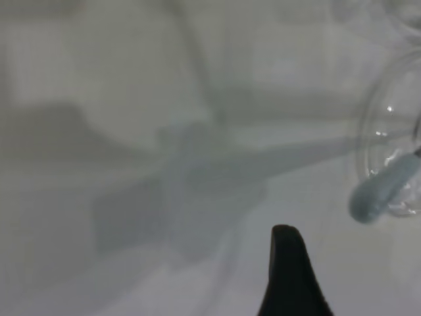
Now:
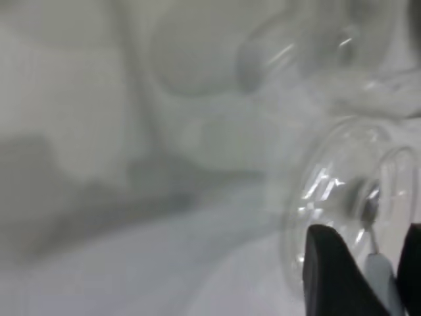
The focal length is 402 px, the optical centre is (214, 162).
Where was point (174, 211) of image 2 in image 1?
[283, 114]
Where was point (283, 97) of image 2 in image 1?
[369, 31]
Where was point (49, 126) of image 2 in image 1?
[210, 48]
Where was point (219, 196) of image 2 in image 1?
[316, 106]
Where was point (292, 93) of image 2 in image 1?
[376, 27]
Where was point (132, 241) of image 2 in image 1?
[256, 130]
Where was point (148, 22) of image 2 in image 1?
out of view
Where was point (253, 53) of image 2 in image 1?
out of view
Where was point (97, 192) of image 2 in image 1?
[235, 93]
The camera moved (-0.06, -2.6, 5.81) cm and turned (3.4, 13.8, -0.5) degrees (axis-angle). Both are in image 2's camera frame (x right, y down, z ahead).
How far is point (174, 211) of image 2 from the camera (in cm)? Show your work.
In image 1: (283, 114)
Lens distortion: small
With the camera's turn undone = (283, 114) rotated by (-3.4, -13.8, 0.5) degrees = (186, 139)
Parallax in y = 139 - 211 = -72 px
Pixels from centre = 139 - 162 = -23 px
Depth = (focal length * move down - pixels from centre * move ahead) / parallax = (402 * (-2.6) - (-23) * 5.81) / (-72) = (-1045.2 - (-133.63)) / (-72) = -911.57 / (-72) = 12.7 cm
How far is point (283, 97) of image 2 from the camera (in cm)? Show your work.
In image 1: (369, 31)
Lens distortion: small
With the camera's turn undone = (369, 31) rotated by (-3.4, -13.8, 0.5) degrees = (265, 65)
Parallax in y = 65 - 97 = -32 px
Pixels from centre = 65 - 162 = -97 px
Depth = (focal length * move down - pixels from centre * move ahead) / parallax = (402 * (-2.6) - (-97) * 5.81) / (-32) = (-1045.2 - (-563.57)) / (-32) = -481.63 / (-32) = 15.1 cm
